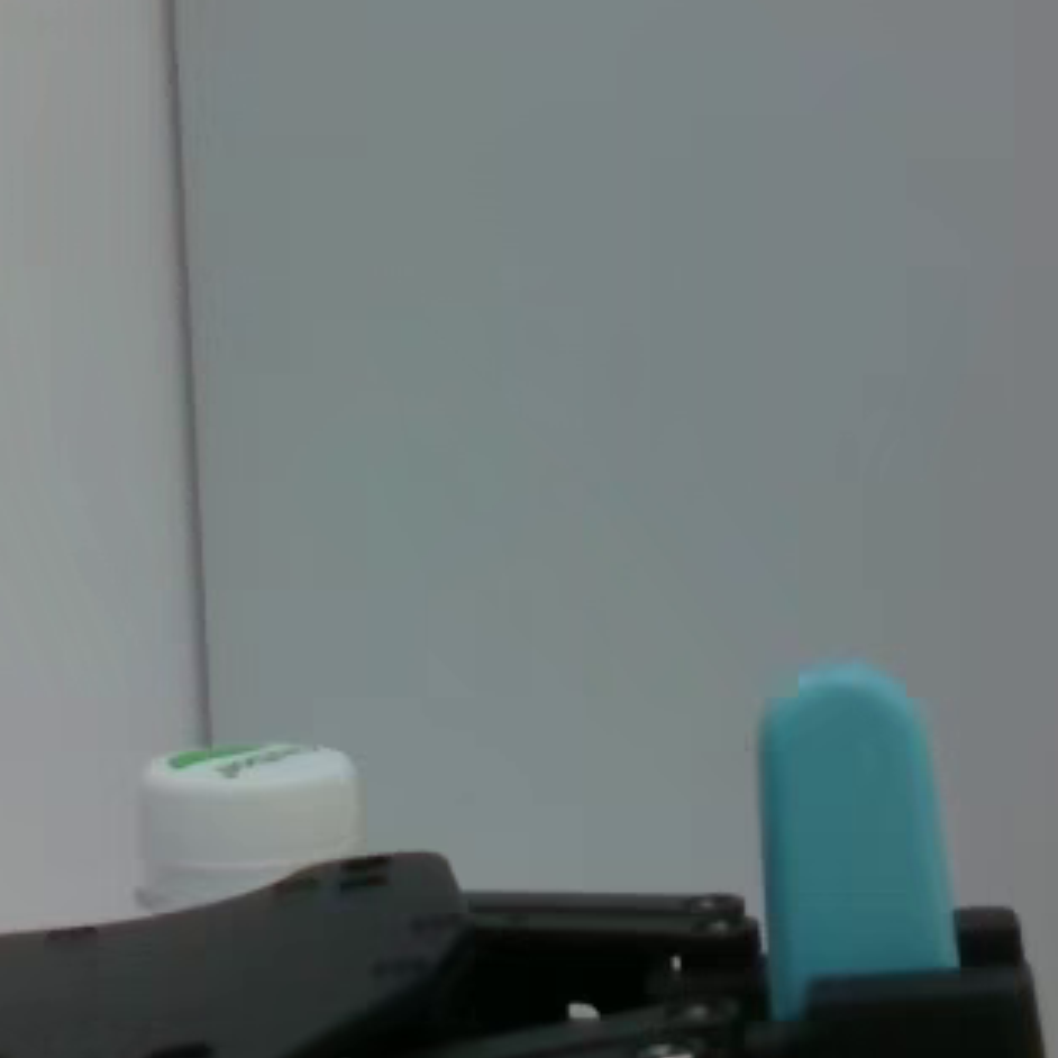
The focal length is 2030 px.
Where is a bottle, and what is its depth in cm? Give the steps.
Position in the image: (237, 817)
Opposite edges: (143, 828), (358, 828)
Span in pixels = 358 - 143 = 215 px
True span ~ 3.0 cm
Distance = focal length * true span / span in pixels = 2030 * 3.0 / 215 = 28.3 cm
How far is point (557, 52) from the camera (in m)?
0.629
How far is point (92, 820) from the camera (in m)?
0.788
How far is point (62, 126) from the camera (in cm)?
77.3
